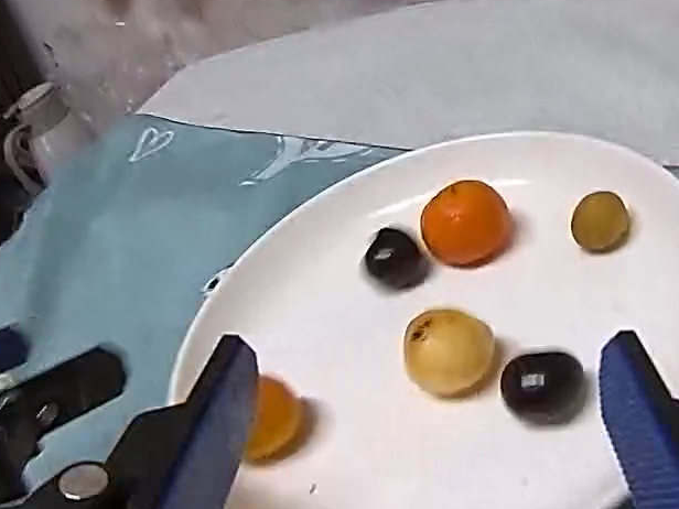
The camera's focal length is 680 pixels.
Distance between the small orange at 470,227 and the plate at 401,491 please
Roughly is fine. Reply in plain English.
The vector from the small orange at 470,227 to the plate at 401,491 has a length of 0.13 m.

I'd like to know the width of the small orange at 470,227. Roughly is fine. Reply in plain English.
The estimated width of the small orange at 470,227 is 0.04 m.

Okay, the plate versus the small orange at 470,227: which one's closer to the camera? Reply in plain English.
In the depth comparison of the plate and the small orange at 470,227, the closer one is the plate.

